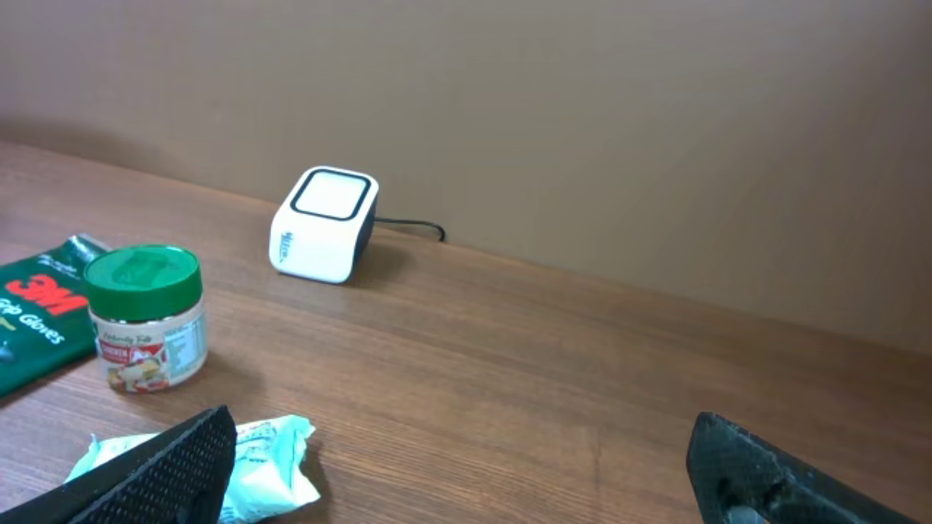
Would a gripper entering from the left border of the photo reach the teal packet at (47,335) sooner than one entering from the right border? yes
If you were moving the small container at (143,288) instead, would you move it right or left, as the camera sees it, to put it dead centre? right
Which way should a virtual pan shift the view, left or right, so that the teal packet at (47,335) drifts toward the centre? left
